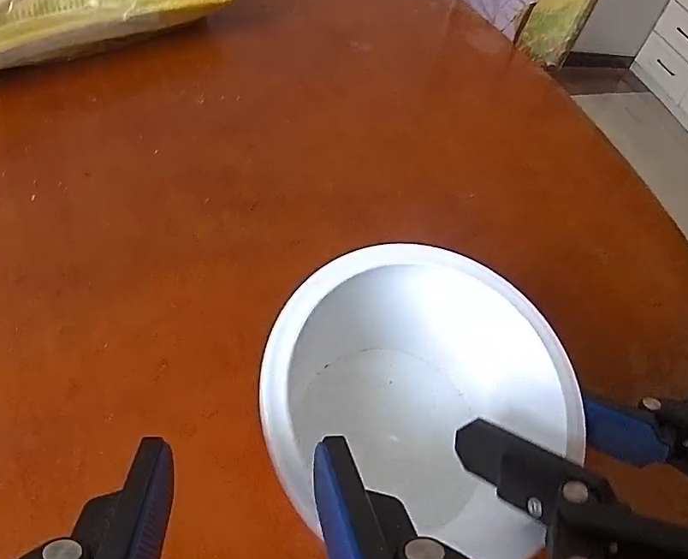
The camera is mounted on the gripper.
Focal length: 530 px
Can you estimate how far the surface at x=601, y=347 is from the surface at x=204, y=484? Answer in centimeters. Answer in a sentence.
The actual distance between the surface at x=204, y=484 and the surface at x=601, y=347 is close to 20.8 centimeters.

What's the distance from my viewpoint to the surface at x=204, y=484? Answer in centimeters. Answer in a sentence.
The camera is separated from the surface at x=204, y=484 by 16.5 centimeters.

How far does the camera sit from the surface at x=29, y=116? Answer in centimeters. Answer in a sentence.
Looking through the camera, the surface at x=29, y=116 is about 23.8 centimeters away.

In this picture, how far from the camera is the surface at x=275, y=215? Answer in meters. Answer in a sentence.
The z-distance from the camera to the surface at x=275, y=215 is 0.240 meters.

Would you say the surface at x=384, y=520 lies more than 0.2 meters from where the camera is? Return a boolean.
False

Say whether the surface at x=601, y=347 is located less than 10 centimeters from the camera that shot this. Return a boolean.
False

